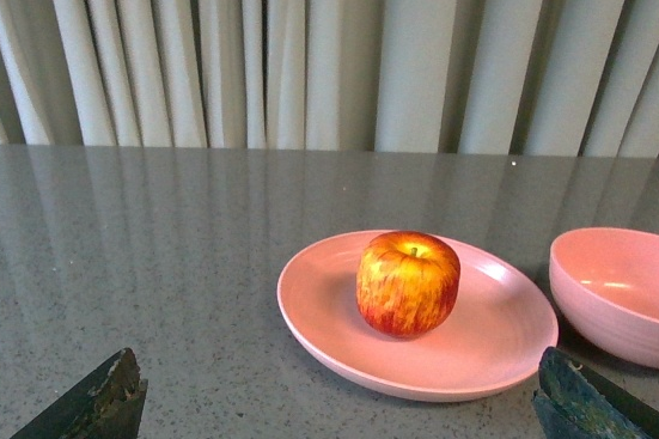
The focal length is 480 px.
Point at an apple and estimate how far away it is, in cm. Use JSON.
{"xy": [408, 281], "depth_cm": 29.9}
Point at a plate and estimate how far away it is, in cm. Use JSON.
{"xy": [480, 357], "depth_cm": 32.0}
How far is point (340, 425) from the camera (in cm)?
27.3
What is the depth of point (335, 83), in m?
0.676
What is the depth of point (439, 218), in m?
0.527
